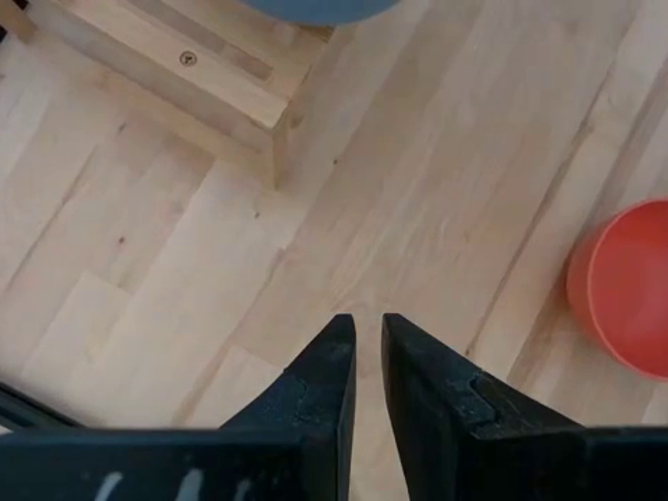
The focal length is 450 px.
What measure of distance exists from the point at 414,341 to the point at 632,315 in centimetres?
43.5

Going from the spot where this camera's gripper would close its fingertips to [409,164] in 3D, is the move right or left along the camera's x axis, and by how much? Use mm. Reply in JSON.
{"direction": "right", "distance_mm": 61}

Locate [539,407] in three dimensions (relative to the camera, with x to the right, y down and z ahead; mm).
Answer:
(28, 21, 61)

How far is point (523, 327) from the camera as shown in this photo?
1.380 ft

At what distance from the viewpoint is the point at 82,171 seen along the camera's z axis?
0.385 metres

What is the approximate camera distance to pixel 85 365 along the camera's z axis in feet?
1.231

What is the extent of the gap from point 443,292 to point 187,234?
23.5cm

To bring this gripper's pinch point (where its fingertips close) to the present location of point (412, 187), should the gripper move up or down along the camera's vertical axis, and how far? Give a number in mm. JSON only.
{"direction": "up", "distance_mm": 79}

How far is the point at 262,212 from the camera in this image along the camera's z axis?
1.312 feet

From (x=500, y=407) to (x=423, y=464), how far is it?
21mm

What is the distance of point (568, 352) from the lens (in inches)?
16.71

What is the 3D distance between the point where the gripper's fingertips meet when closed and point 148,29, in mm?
211

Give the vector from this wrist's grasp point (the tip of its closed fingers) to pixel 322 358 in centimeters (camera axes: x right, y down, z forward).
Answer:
(-1.2, -0.2, -3.3)

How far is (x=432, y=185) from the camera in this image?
41.9 centimetres

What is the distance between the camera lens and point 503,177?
0.428 meters

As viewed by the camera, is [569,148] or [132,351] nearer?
[132,351]

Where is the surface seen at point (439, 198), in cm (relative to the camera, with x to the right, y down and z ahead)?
(9.8, -4.8, 41.9)

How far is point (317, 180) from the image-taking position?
408 millimetres

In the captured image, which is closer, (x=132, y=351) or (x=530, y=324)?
(x=132, y=351)

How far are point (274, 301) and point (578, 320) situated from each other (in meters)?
0.264

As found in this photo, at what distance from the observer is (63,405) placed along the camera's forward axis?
1.218 feet

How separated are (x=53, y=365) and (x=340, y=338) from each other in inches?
14.96

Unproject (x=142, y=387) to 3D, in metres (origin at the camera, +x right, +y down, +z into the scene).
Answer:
(-0.162, 0.116, 0.379)

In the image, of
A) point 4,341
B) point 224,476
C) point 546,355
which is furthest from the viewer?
point 546,355

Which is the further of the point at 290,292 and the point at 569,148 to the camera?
the point at 569,148

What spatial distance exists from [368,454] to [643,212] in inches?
12.51

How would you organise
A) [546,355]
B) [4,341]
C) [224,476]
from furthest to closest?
[546,355] → [4,341] → [224,476]
